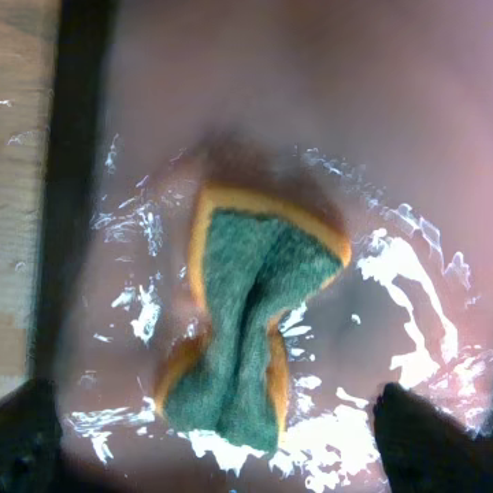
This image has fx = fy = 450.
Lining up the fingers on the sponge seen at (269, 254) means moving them 18 mm right and 8 mm up.
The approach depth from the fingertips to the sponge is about 56 mm.
